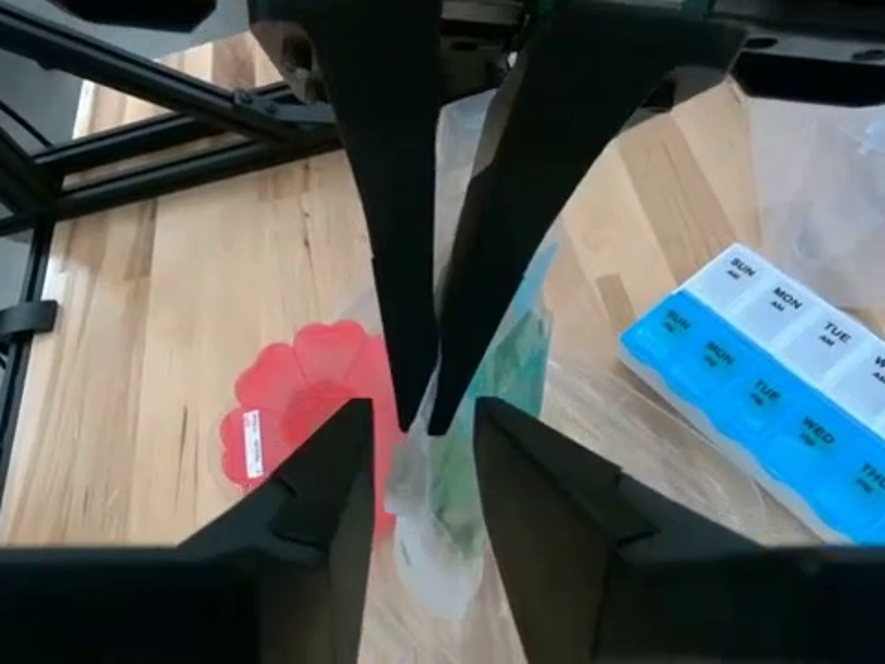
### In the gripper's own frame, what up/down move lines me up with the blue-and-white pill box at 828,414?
7.8 centimetres down

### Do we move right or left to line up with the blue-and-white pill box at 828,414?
Right

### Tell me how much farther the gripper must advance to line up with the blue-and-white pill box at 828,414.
14.9 centimetres

